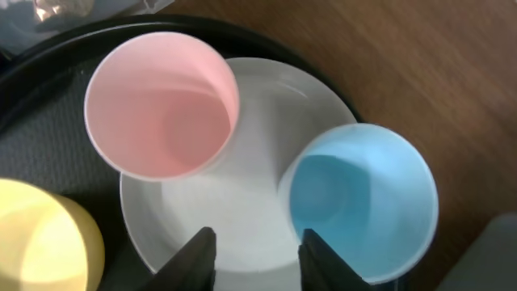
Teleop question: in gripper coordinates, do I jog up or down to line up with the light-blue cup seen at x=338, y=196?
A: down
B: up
A

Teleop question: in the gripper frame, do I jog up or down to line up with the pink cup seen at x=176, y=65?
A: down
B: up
B

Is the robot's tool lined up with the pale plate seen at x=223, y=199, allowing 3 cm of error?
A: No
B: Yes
A

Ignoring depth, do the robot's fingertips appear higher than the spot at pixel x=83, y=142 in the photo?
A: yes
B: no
B

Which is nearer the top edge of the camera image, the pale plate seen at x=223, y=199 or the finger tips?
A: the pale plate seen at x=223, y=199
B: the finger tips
A

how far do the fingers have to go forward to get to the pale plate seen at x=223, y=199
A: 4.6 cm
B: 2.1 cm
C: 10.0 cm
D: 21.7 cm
C

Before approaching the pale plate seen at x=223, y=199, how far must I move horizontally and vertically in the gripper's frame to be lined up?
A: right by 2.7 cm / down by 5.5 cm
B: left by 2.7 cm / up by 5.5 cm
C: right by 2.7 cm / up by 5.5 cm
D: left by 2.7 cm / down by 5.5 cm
D

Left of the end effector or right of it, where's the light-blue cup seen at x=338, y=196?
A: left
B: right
B

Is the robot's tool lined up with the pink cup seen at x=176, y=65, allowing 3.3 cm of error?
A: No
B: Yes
A

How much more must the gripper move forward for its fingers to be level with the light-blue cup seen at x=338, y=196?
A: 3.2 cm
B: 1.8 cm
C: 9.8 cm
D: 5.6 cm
C

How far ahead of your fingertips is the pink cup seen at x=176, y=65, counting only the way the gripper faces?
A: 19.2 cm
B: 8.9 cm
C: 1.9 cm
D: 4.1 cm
B

